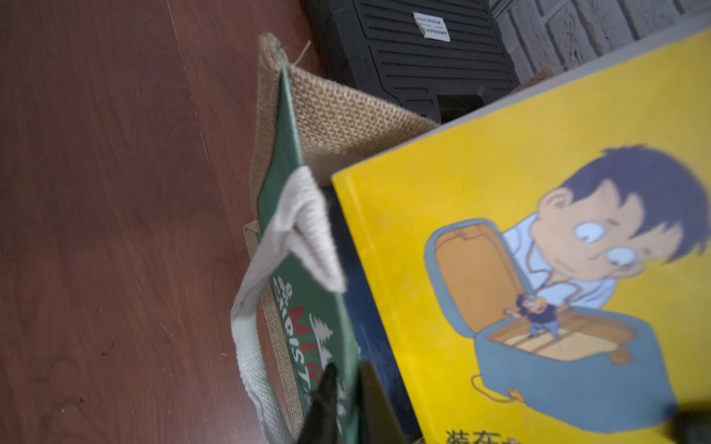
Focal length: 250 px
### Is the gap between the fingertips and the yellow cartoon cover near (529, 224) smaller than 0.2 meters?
yes

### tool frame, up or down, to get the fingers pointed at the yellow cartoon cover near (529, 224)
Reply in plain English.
Go up.

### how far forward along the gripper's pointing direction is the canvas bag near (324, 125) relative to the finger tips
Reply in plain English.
Roughly 0.044 meters.

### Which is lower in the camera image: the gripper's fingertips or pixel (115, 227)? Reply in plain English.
The gripper's fingertips are lower in the camera image.

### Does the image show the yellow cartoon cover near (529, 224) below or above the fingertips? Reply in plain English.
In the image, the yellow cartoon cover near (529, 224) is above the fingertips.

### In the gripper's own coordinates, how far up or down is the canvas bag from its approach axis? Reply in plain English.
It's 0.077 meters up.

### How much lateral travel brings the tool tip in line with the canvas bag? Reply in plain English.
0.011 meters to the left.

